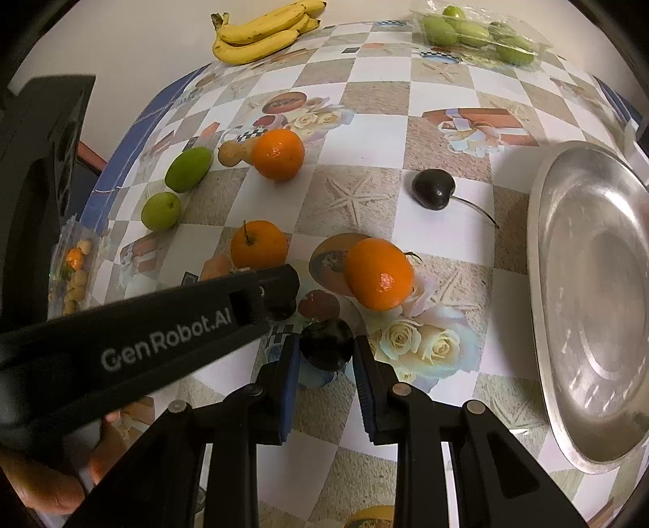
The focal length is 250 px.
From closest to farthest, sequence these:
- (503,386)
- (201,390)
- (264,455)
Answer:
(503,386) → (264,455) → (201,390)

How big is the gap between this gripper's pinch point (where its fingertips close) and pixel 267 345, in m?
0.043

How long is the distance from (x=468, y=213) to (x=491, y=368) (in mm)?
95

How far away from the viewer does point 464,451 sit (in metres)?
0.053

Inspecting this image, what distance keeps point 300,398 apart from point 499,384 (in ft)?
0.387

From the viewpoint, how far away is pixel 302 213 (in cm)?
17.1

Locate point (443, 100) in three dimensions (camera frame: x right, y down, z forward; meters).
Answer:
(0.107, -0.159, 0.161)

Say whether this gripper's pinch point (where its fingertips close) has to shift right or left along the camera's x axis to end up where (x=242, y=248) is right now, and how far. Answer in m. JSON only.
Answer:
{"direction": "left", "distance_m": 0.049}

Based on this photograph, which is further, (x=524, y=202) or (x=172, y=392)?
(x=172, y=392)

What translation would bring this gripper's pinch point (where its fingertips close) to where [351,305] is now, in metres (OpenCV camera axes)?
(0.015, -0.022, 0.014)

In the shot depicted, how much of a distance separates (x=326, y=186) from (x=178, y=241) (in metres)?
0.147

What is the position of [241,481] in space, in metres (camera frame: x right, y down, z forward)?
(-0.020, 0.048, 0.042)

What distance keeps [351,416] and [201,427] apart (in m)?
0.089

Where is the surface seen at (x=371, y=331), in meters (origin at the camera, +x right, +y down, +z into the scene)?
(0.027, 0.029, 0.136)

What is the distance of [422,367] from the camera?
0.401ft

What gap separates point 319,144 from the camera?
0.606 feet

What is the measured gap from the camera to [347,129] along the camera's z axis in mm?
180

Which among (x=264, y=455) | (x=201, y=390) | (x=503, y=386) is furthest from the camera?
(x=201, y=390)

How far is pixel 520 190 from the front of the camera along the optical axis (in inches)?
4.95

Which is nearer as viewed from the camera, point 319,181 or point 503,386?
point 503,386

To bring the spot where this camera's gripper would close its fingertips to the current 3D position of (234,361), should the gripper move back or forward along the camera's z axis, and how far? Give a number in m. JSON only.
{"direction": "forward", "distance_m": 0.026}

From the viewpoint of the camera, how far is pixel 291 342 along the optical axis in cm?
11.2

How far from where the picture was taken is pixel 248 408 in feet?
0.228

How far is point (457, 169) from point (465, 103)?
86 mm

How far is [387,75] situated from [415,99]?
0.185 ft

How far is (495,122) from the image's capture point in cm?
14.1
